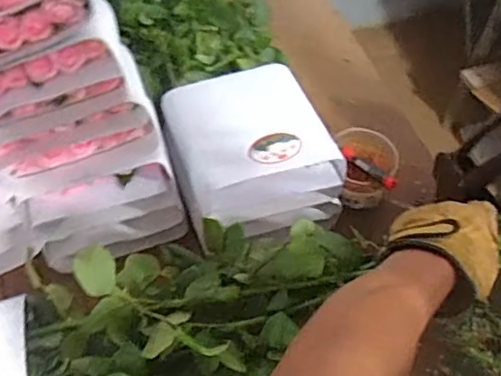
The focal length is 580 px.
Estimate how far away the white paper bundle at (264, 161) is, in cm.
79.6
